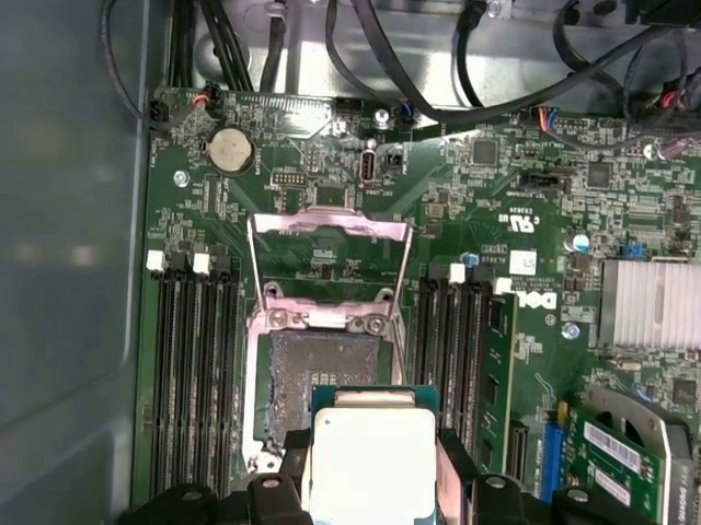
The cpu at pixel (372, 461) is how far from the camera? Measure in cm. 14.6 cm
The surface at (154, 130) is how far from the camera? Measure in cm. 19.8 cm
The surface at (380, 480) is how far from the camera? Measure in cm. 14.6 cm
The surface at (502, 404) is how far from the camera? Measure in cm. 18.6 cm
